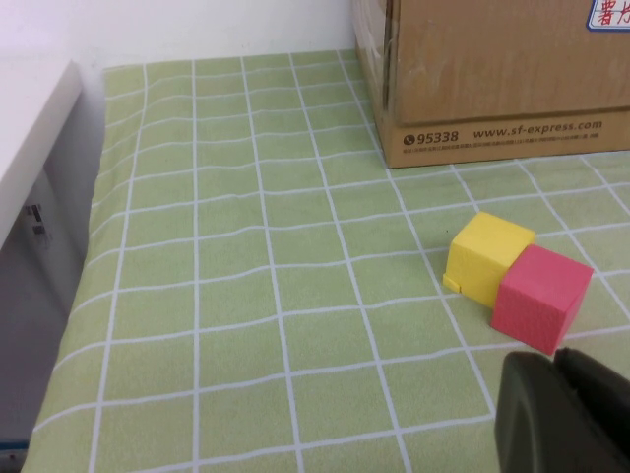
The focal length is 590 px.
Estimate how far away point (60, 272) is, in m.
0.736
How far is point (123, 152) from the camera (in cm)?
49.9
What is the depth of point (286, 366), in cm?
31.4
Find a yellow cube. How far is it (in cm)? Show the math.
Location: (488, 245)
Edge pixels: (461, 292), (505, 221)
Span in the image = √((505 - 461)² + (292 - 221)²) = 84 px
True span ≈ 4.8 cm
Depth = focal length × true span / span in the image = 590 × 4.8 / 84 = 33.7 cm
